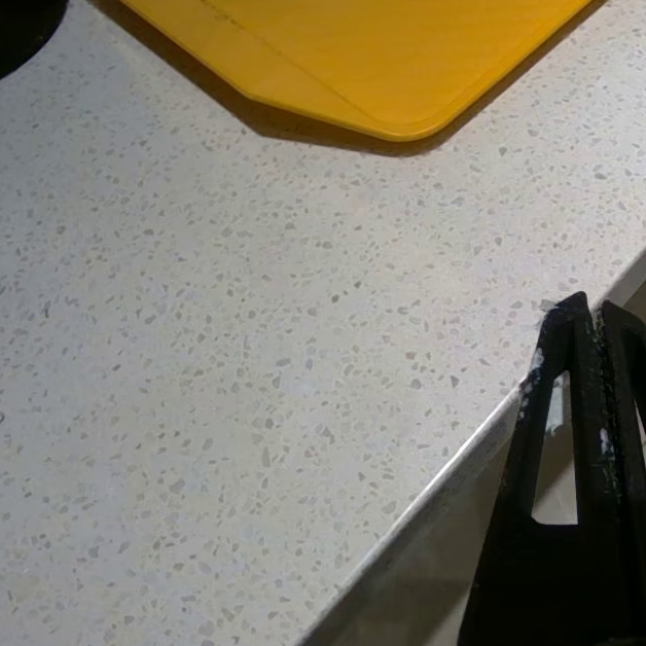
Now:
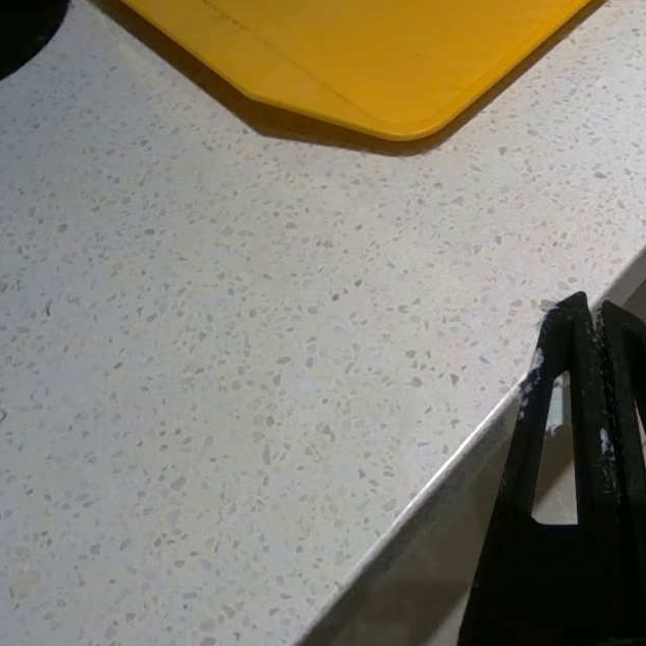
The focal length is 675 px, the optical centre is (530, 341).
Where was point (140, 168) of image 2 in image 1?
[139, 168]
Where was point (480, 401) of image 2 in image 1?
[480, 403]
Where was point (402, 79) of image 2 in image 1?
[402, 79]
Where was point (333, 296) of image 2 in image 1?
[333, 298]
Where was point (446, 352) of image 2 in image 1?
[446, 354]
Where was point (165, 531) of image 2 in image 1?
[163, 534]
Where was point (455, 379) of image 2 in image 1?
[455, 380]
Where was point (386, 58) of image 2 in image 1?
[385, 58]
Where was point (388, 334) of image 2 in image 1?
[388, 336]
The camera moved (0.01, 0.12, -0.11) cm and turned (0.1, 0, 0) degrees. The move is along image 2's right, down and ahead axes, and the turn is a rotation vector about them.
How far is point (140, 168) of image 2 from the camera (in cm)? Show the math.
In image 1: (139, 168)
Lens distortion: small
Corrected for the turn = (139, 168) rotated by (-0.1, 0, 0) degrees = (139, 169)
Parallax in x = 139 - 140 = -1 px, too small to triangulate
Depth by eye ≈ 31.4 cm
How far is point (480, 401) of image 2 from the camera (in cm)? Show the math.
In image 1: (480, 403)
Lens distortion: small
Corrected for the turn = (480, 403) rotated by (-0.1, 0, 0) degrees = (480, 404)
Parallax in y = 404 - 401 = 3 px, too small to triangulate
Depth by eye ≈ 26.2 cm
